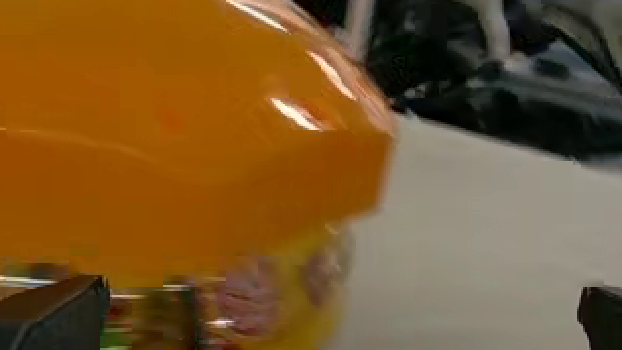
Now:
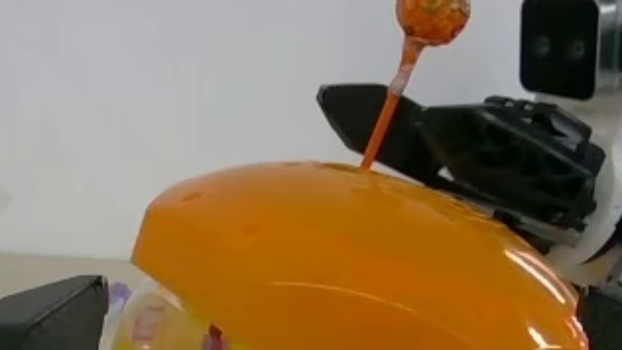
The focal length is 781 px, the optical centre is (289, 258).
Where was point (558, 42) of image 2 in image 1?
out of view
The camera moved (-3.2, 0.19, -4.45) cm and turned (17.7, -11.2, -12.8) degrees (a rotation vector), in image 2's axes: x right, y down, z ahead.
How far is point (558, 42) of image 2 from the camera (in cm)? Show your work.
Match in image 1: out of view, so can't triangulate
Estimated depth ≈ 29.7 cm
